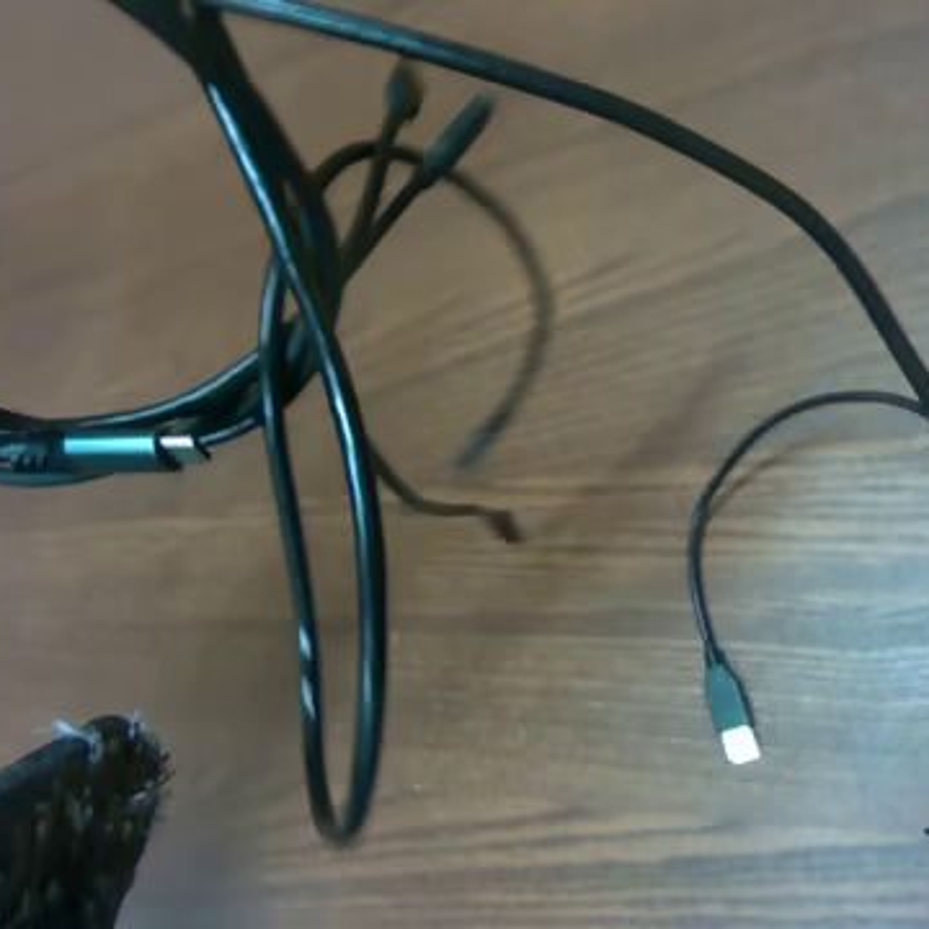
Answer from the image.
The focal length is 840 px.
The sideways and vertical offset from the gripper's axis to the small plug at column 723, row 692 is 62 millimetres right and 180 millimetres down.
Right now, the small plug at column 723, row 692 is 296 millimetres from the gripper tips.
